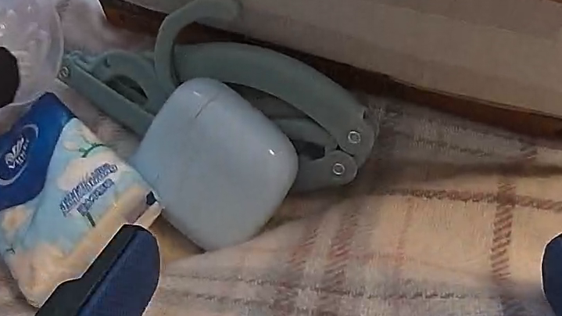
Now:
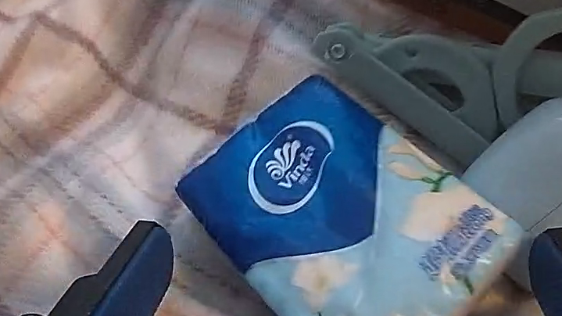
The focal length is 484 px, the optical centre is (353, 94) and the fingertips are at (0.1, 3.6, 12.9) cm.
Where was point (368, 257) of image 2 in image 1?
[37, 205]
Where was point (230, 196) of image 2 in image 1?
out of view
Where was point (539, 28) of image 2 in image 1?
[172, 26]
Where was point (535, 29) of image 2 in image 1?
[170, 27]
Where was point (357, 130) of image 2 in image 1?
[54, 124]
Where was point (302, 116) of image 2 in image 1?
[30, 120]
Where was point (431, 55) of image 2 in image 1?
[120, 64]
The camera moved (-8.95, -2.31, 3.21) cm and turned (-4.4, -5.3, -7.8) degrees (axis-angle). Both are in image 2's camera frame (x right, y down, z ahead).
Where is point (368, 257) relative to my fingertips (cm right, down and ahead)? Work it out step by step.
Match in image 1: (37, 205)
Lens distortion: too large to triangulate
Depth by eye ~ 9.8 cm
Right of the camera = (x - centre x) * depth / focal length = (368 - 353) * 9.8 / 484 = 0.3 cm
Down from the camera = (y - centre y) * depth / focal length = (257 - 94) * 9.8 / 484 = 3.3 cm
From the fingertips = (right, down, depth) - fingertips = (0.3, 3.3, 9.8) - (0.1, 3.6, 12.9) = (0.2, -0.3, -3.1) cm
Between the fingers? maybe
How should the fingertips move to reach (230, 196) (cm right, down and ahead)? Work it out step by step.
Match in image 1: out of view, so can't triangulate
Depth by eye ~ 11.3 cm
Right of the camera ~ -3.0 cm
Down from the camera ~ 2.5 cm
From the fingertips = (right, down, depth) - fingertips = (-3.0, 2.5, 11.3) - (0.1, 3.6, 12.9) = (-3.1, -1.1, -1.6) cm
Between the fingers? maybe
